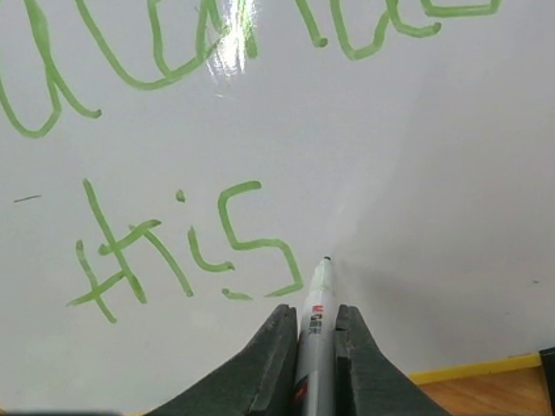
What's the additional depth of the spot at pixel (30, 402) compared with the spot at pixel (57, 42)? Depth difference is 6.0 cm.
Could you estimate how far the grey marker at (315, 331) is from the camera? Depth: 12.7 cm.
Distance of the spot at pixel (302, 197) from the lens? It's about 19.3 cm away.
